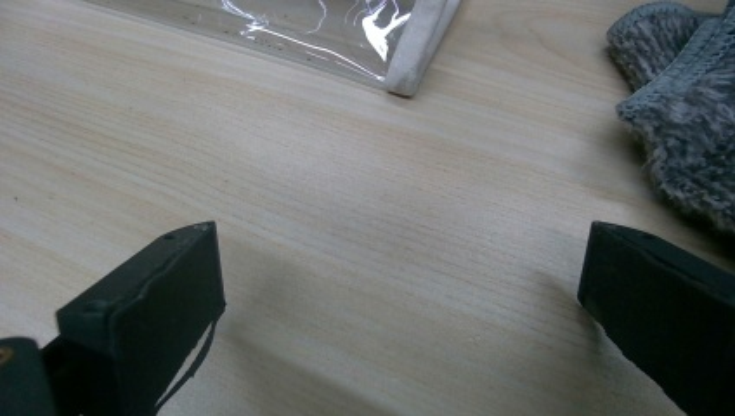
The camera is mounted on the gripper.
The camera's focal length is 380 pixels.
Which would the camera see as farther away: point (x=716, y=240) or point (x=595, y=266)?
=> Farther: point (x=716, y=240)
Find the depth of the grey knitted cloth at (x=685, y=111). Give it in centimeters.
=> I'd say 10.0cm.
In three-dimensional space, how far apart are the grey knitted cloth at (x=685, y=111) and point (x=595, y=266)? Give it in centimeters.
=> The distance is about 5.7cm.
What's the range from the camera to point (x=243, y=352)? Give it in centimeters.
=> It's 9.7cm away.
